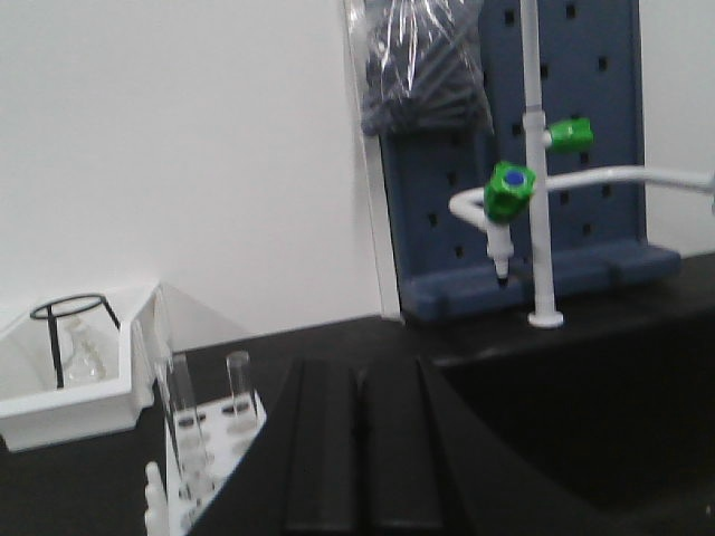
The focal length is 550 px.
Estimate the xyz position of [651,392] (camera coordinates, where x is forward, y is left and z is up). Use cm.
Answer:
(72.2, -37.8, -18.1)

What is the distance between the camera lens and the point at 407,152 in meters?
0.79

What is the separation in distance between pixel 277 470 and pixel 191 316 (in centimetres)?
76.5

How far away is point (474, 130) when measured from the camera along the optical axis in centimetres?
75.2

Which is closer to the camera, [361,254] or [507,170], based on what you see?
[507,170]

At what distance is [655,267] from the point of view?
0.81 meters

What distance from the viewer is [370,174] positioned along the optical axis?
0.81m

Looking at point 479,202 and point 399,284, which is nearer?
point 479,202

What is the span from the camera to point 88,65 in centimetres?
72.1

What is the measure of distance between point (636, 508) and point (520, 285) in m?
0.30

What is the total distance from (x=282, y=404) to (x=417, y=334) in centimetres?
66.6

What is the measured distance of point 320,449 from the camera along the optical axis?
8.4 centimetres

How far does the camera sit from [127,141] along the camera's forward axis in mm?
747

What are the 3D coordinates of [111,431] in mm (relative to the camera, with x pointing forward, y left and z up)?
(597, 264, -192)

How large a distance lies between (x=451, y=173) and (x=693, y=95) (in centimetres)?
43.4

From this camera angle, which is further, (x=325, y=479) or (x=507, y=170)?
(x=507, y=170)

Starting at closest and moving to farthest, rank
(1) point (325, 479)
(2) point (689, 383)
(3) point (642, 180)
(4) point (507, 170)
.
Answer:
1. (1) point (325, 479)
2. (4) point (507, 170)
3. (3) point (642, 180)
4. (2) point (689, 383)

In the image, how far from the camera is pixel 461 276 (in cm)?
82.5

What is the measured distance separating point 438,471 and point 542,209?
0.67 meters

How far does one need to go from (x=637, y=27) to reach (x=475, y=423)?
91.1 centimetres

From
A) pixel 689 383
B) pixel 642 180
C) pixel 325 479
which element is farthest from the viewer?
pixel 689 383

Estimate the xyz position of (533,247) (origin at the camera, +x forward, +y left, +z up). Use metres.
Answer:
(0.732, -0.230, 0.006)

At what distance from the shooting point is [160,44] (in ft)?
2.41
